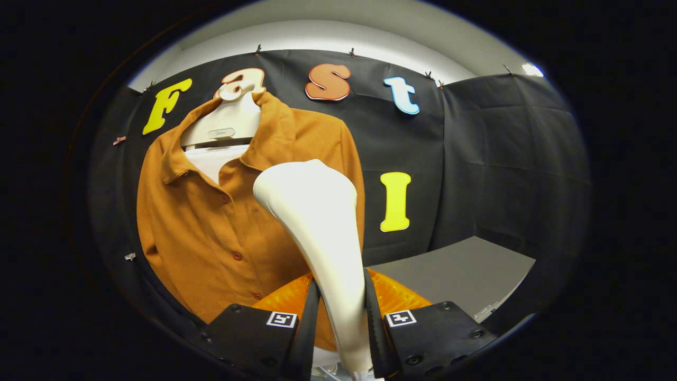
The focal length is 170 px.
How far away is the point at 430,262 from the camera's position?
391 mm

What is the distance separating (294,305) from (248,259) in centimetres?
17.0

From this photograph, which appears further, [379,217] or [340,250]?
[379,217]

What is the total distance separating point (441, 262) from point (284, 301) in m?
0.448

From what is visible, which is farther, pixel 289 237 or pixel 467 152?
pixel 467 152

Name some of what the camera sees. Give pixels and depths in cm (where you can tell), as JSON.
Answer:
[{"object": "orange shirt", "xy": [211, 227], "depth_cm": 19.0}, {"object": "grey desk", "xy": [465, 270], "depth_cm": 32.9}, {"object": "white hanger", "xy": [227, 121]}, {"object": "white garment steamer", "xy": [317, 223], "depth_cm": 11.1}]

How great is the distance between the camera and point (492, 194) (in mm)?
659

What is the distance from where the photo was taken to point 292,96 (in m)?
0.564

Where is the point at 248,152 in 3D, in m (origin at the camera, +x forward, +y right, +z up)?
(0.183, -0.115, 0.064)

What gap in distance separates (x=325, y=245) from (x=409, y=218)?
0.830m

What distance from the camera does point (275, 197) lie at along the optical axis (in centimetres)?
11.4

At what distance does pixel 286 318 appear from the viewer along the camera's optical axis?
6.1 centimetres

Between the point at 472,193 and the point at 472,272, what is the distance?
64.9 centimetres

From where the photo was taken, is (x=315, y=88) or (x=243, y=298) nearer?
(x=243, y=298)

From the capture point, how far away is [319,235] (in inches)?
4.28

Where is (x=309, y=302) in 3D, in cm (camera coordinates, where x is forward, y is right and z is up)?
(8.5, -2.1, -7.3)

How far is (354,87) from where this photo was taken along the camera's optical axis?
63.8 centimetres

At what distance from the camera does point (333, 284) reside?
102mm
